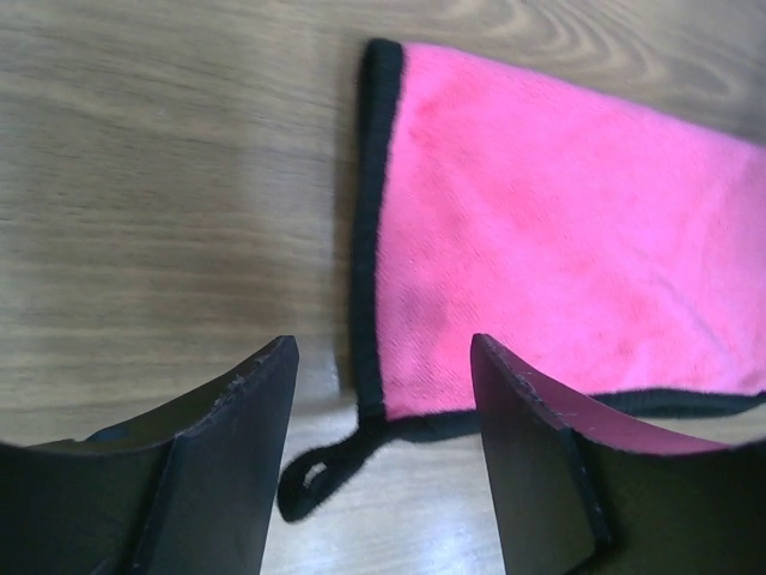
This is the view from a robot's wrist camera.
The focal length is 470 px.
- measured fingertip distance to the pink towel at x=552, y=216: 3.6 in
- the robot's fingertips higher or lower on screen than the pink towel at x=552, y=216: lower
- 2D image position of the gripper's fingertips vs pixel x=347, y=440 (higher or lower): higher
